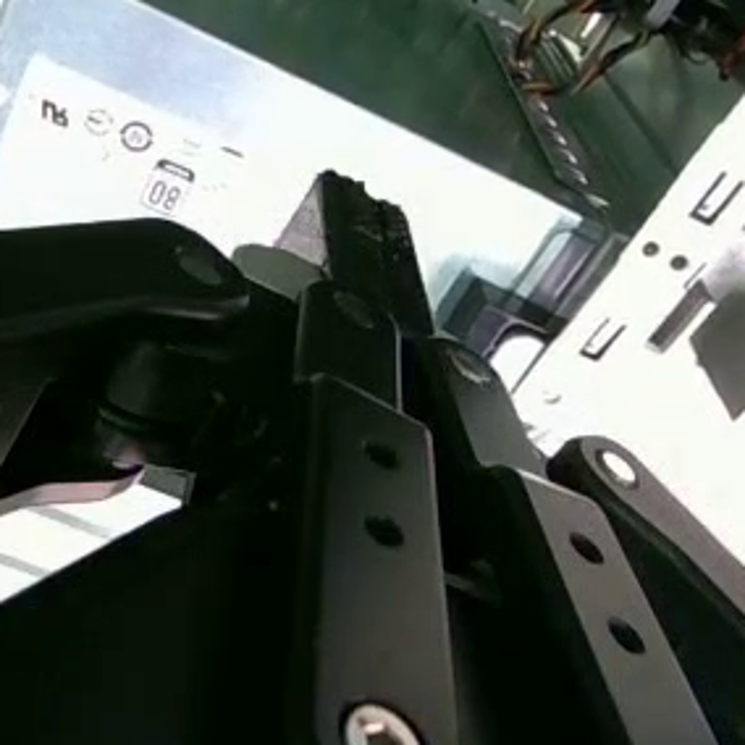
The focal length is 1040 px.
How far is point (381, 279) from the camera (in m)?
0.14
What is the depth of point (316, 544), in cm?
7.8
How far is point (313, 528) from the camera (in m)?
0.08
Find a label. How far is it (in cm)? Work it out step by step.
Pixel: (87, 156)
Edge pixels: (2, 142), (245, 162)
Apparent size = sqrt((245 - 2)^2 + (162 - 142)^2) = 244 px
Actual size: about 5.1 cm
Depth = focal length * actual size / apparent size = 1040 * 5.1 / 244 = 21.7 cm
